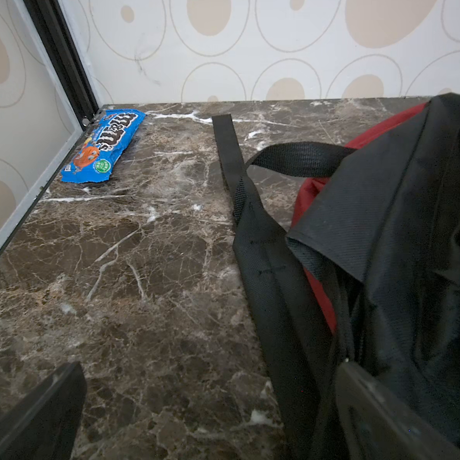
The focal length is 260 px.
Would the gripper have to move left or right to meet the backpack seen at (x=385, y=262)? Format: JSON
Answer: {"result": "right"}
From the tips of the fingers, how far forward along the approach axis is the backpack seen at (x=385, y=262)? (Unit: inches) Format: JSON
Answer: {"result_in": 1.9}
